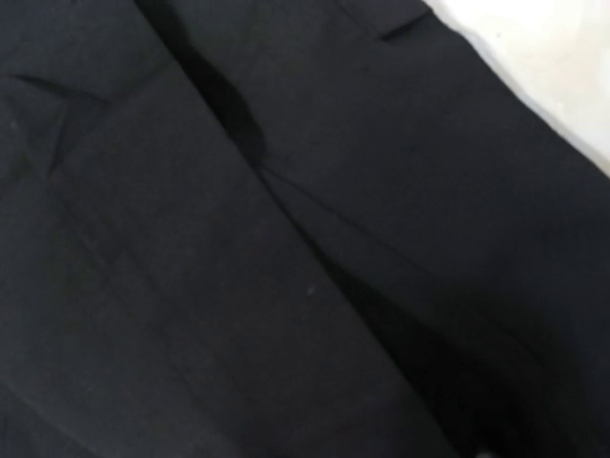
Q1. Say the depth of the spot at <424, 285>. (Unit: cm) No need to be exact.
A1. Roughly 13 centimetres.

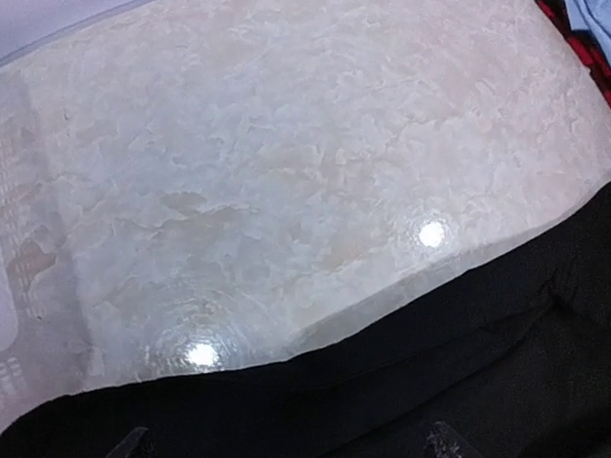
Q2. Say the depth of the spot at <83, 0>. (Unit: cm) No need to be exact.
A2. Roughly 30 centimetres.

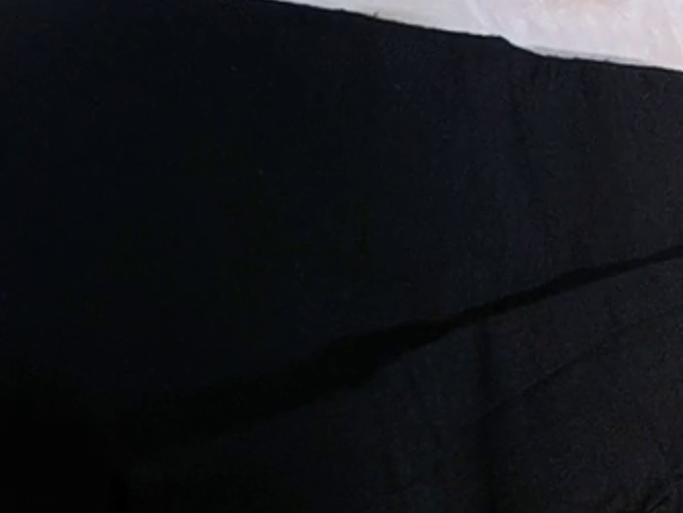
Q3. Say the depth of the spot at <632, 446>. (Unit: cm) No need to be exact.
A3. Roughly 17 centimetres.

